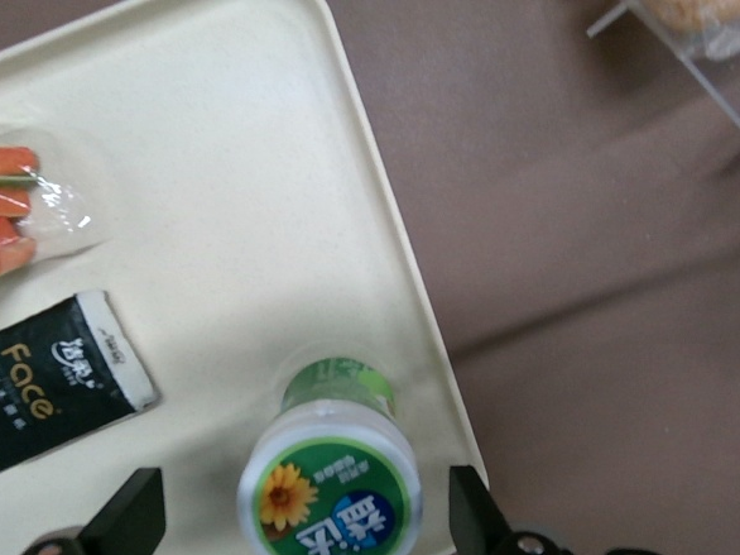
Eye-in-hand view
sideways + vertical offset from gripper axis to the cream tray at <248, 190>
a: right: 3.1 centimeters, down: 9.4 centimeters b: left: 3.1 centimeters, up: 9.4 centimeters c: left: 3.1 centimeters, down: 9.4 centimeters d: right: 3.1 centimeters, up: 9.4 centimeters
b

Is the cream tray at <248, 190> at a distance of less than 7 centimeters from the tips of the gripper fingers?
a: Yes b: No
b

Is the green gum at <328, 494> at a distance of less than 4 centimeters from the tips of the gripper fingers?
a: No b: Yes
b

